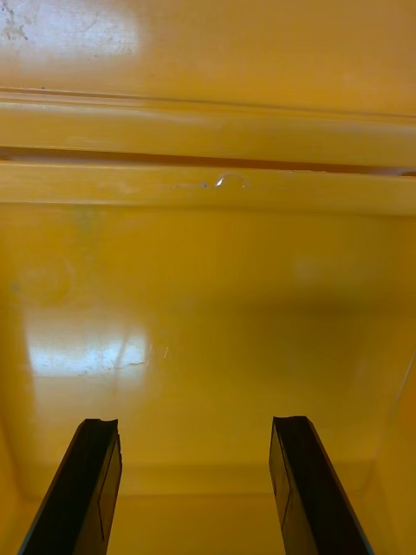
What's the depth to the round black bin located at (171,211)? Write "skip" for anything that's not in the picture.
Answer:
skip
Where along the depth axis is the yellow bin located at (208,329), counting from the camera? Write "skip" for anything that's not in the picture.
Answer:
22.5 cm
Length of the straight line joining the surface at (230,276) and the surface at (363,14)?
Answer:
14.6 cm
Along the optical axis, what's the offset from the surface at (179,207) to the surface at (310,364)?
Answer:
11.4 cm
